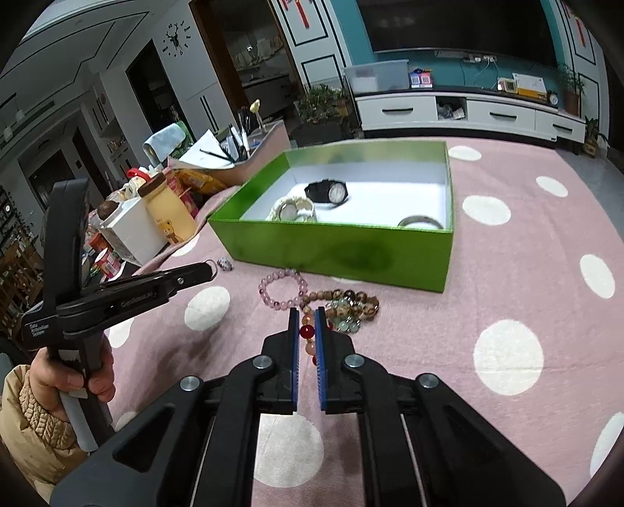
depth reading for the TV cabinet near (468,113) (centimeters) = 121.0
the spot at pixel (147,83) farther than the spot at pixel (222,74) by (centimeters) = 48.9
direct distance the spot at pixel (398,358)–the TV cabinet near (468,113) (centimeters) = 184.1
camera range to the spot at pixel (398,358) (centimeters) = 17.1
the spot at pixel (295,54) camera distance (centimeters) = 158.8
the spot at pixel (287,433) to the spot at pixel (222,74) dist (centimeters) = 291.5
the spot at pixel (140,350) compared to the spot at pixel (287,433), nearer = spot at pixel (287,433)
